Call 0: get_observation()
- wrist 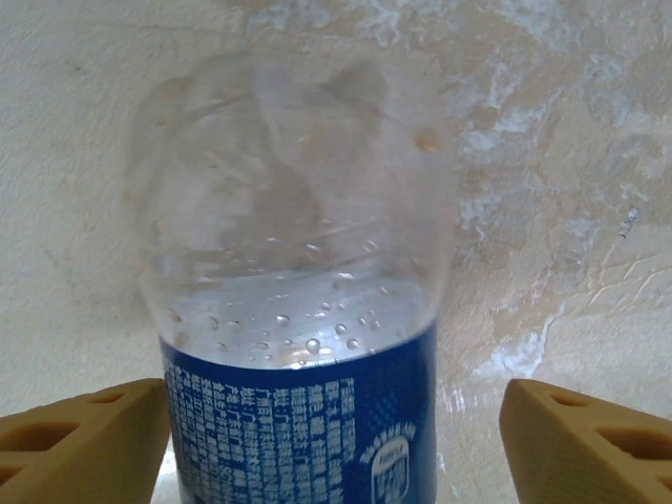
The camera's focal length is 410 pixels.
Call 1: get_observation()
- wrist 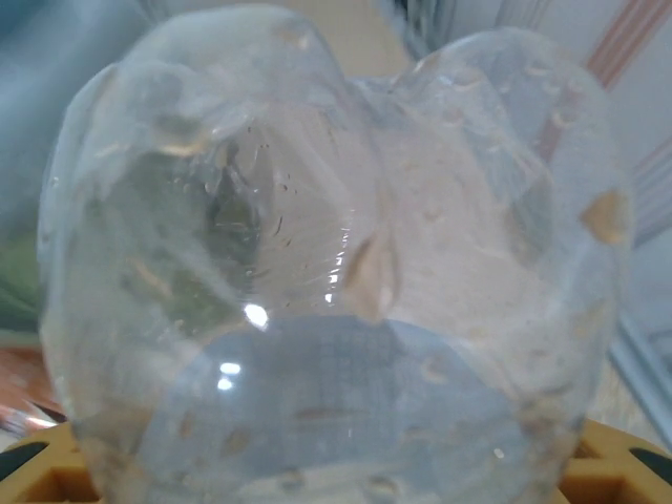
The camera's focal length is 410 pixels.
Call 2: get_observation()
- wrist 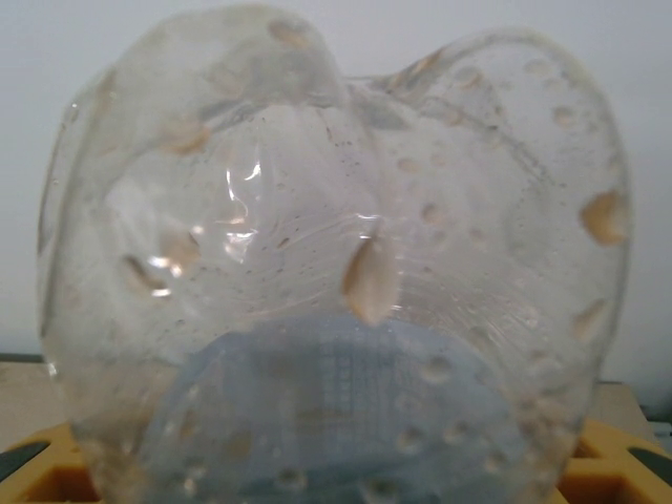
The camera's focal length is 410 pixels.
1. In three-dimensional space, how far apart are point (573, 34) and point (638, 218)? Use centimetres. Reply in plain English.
Estimated: 17.3 cm.
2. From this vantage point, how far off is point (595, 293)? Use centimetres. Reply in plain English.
Depth: 40.9 cm.
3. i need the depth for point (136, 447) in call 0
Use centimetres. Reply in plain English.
It's 8.0 cm away.
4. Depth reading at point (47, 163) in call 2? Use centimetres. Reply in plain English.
Somewhere near 37.0 cm.
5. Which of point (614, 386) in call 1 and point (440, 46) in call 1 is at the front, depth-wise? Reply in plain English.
Point (614, 386) in call 1, it seems.
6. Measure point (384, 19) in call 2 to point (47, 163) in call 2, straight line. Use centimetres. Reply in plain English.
Looks like 31.7 cm.
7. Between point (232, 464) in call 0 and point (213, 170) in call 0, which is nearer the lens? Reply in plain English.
That would be point (232, 464) in call 0.
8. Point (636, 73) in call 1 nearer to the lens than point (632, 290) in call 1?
Yes.
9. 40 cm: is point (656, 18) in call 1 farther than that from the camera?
No.
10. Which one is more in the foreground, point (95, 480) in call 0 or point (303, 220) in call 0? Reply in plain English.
Looks like point (95, 480) in call 0.
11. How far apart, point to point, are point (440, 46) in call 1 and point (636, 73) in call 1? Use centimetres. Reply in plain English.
That's roughly 26.9 cm.
